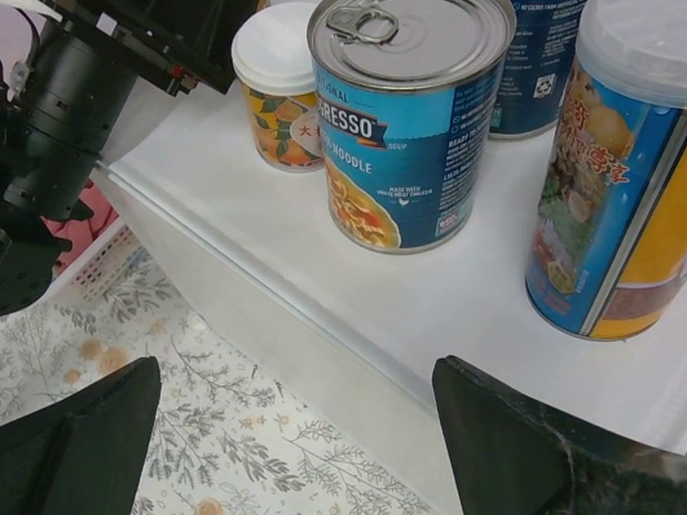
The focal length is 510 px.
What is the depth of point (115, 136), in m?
0.352
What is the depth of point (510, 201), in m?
0.284
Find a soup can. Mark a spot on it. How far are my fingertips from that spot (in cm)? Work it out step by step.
Where the fingertips would meet: at (297, 365), depth ≈ 14.9 cm
Soup can: at (408, 57), depth ≈ 19.9 cm
Ahead = object depth - fingertip depth = 19.9 - 14.9 = 5.0 cm
Right of the fingertips ≈ 4.4 cm
Down from the fingertips ≈ -11.5 cm
Distance = √(ahead² + right² + down²) = √(5.0² + 4.4² + (-11.5)²) = 13.3 cm
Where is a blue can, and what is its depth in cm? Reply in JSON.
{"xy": [549, 10], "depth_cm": 22.3}
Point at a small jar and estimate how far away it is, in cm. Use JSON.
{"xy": [271, 51], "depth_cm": 26.9}
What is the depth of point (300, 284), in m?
0.280
